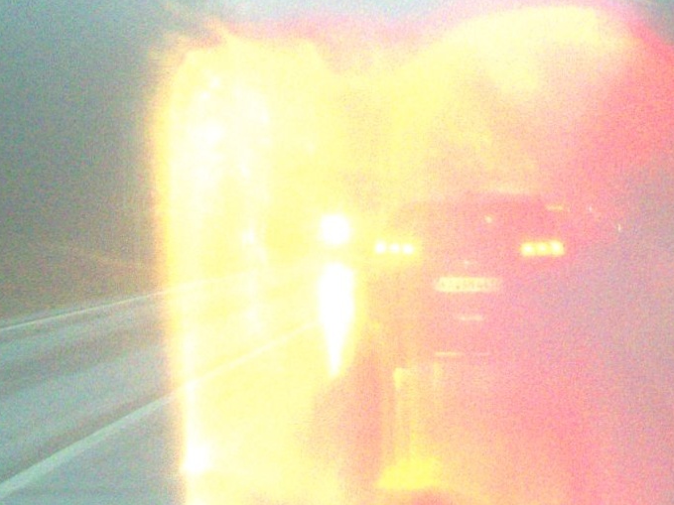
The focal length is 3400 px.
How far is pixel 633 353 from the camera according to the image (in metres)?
24.7

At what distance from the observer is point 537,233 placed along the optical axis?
80.6 ft

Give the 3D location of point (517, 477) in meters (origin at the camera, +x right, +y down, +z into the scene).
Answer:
(1.31, 1.62, 24.61)

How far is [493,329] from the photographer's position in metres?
24.6

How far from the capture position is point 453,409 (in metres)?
24.7

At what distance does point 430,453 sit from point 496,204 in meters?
1.85

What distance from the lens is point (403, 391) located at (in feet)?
80.7

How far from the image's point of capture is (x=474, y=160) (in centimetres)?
2474

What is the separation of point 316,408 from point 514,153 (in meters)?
2.34

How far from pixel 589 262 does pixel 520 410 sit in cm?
119

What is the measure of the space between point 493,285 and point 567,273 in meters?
0.54

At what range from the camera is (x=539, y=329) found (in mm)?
24633

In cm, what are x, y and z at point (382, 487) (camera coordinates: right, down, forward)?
(33, 169, 2463)

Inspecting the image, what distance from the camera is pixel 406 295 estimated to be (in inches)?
972

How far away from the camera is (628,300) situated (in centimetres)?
2457

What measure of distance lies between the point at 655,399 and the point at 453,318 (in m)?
1.57

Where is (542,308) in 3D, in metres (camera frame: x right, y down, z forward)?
(1.48, 0.40, 24.52)

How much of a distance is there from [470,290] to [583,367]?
100cm
